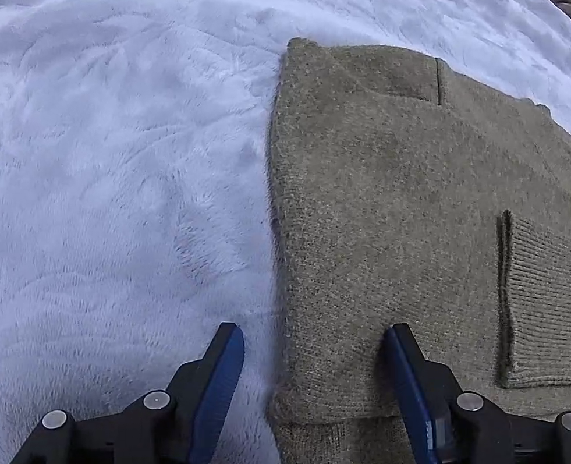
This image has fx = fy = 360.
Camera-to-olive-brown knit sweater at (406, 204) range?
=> The olive-brown knit sweater at (406, 204) sits about 135 mm away.
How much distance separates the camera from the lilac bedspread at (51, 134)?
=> Around 118 mm.
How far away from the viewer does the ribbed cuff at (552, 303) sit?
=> 132 mm or so.
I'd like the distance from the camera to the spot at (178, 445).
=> Roughly 64 mm.
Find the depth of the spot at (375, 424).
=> Its depth is about 98 mm.
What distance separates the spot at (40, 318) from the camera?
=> Close to 92 mm.
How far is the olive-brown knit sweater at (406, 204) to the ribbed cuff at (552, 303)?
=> It comes to 88 mm.
